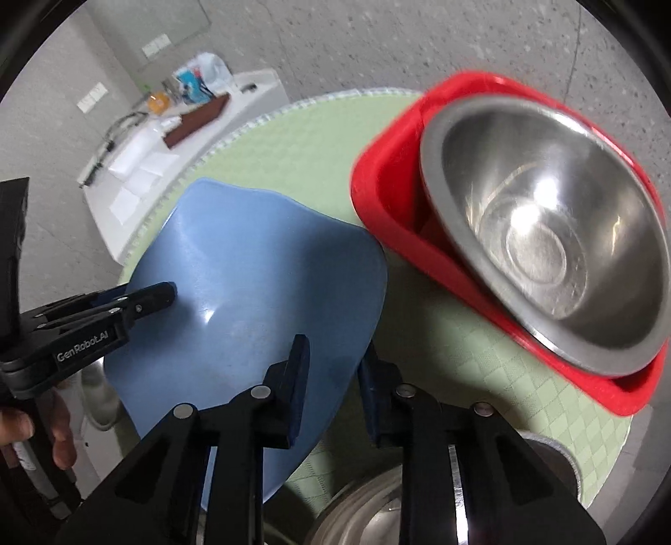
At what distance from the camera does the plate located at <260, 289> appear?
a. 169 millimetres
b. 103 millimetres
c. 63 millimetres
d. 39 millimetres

a

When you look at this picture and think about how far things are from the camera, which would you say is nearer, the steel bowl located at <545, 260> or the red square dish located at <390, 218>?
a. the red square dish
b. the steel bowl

a

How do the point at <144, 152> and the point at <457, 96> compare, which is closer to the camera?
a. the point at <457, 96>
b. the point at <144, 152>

a

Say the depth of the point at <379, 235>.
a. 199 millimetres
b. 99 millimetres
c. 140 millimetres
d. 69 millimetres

b

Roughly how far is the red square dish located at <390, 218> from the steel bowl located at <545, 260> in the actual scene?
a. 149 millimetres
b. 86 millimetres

a

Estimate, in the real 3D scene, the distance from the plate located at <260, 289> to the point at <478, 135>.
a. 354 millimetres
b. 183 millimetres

b

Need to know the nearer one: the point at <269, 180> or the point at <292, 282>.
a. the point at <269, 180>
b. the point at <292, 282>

b

